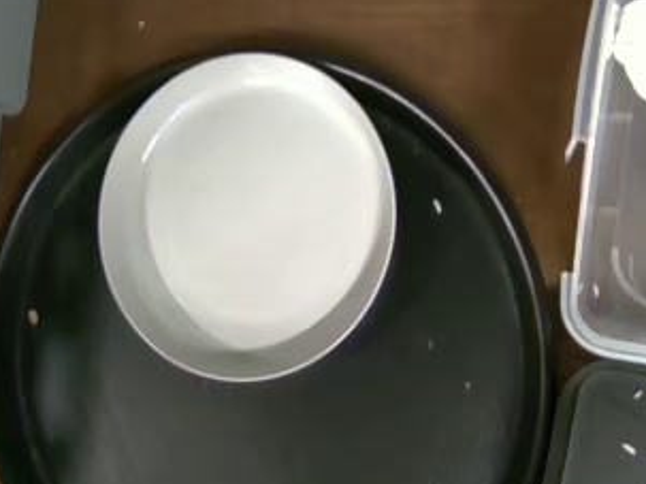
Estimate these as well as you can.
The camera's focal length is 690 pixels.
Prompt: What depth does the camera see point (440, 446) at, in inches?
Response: 14.6 in

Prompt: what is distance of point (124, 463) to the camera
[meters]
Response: 0.435 m

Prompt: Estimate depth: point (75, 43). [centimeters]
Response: 47.4 cm

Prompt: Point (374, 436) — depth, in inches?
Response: 15.1 in

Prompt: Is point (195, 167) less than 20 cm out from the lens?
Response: No

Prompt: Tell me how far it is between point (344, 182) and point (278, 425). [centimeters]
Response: 14.7 cm

